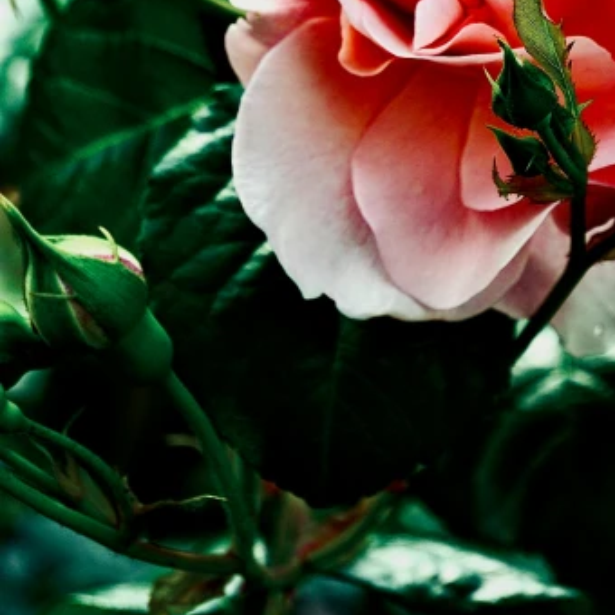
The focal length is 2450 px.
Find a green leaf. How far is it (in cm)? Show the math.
Pixel: (297, 346)
Edges: (149, 205), (435, 458)
Span in pixels = √((435 - 149)² + (458 - 205)²) = 382 px
Physical span ≈ 4.3 cm
Distance from the camera = focal length × physical span / span in pixels = 2450 × 4.3 / 382 = 27.6 cm
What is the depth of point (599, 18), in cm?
26.9
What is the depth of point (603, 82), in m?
0.262
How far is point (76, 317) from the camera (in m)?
0.262
